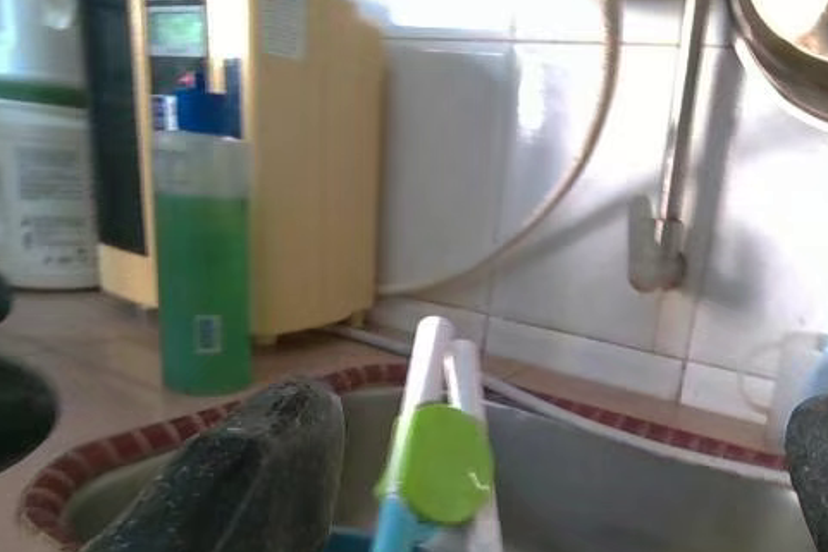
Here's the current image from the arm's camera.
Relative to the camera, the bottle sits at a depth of 43 cm.
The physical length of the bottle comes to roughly 17 cm.
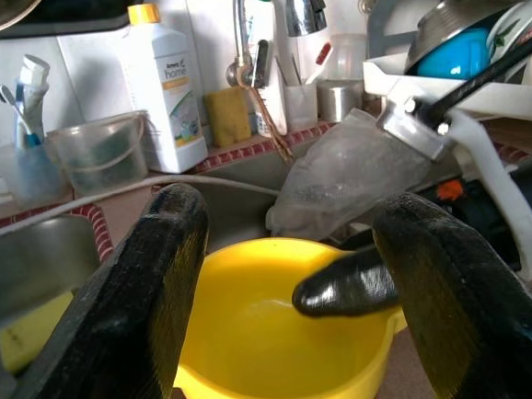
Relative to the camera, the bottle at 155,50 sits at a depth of 47 cm.
